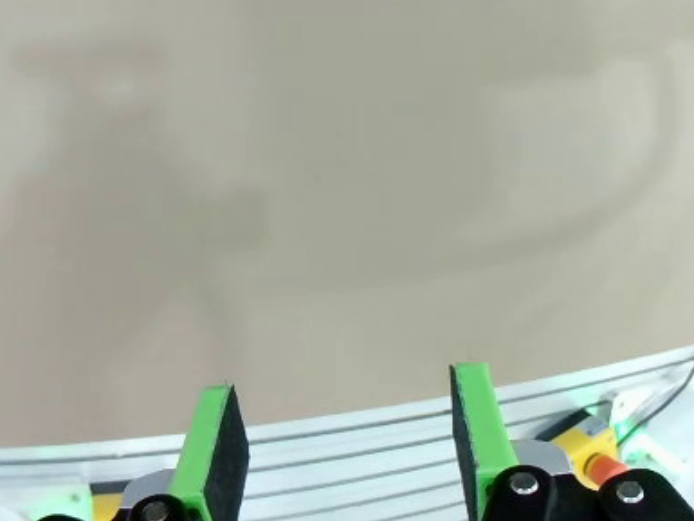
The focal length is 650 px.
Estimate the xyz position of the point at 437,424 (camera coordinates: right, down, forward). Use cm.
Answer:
(9.2, 16.8, 65.3)

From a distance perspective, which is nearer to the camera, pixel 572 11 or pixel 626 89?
pixel 572 11

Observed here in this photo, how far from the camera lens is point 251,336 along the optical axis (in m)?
0.409

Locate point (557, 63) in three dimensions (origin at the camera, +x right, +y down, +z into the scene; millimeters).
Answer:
(154, -142, 446)

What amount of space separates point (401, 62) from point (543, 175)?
0.142 metres

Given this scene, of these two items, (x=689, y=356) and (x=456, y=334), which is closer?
(x=456, y=334)

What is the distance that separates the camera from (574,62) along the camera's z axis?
452 millimetres

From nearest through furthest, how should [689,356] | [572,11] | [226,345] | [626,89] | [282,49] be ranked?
[282,49] → [226,345] → [572,11] → [626,89] → [689,356]

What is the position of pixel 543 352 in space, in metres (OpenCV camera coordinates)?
(0.157, 0.074, 0.505)

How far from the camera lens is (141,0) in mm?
336

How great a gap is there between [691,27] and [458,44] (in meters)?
0.245

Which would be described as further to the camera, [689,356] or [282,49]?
[689,356]

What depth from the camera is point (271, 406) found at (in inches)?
16.81

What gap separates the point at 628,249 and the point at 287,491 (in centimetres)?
38.5

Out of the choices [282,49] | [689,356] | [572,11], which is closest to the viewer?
[282,49]

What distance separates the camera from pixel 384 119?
407 millimetres

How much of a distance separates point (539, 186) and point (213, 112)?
0.793ft

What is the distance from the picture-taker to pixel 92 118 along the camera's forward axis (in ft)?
1.123

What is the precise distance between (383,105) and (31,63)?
214 millimetres

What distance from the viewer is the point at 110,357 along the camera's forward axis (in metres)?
0.379

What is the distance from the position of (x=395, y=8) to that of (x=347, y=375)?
0.245 m

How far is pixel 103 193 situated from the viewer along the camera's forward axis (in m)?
0.355

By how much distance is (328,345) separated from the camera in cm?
43.1
